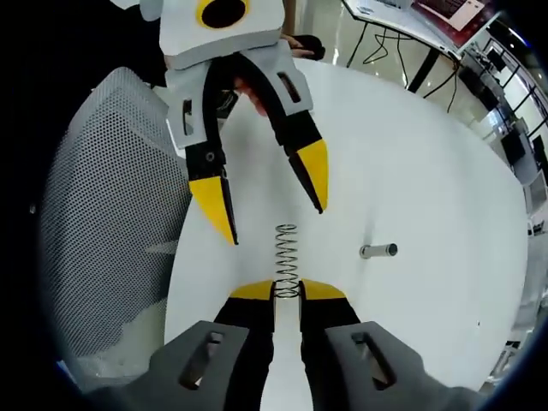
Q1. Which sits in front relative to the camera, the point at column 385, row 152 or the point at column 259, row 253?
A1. The point at column 259, row 253.

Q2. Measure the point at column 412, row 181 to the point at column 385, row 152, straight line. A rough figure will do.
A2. 2 in.

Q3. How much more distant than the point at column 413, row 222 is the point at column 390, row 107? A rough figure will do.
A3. 2 in.

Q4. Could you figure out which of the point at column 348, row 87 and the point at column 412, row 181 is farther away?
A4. The point at column 348, row 87.

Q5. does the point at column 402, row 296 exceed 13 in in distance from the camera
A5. No.

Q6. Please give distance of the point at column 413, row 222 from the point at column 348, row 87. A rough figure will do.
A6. 10 in.

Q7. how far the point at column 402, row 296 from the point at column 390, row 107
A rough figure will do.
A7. 12 in.

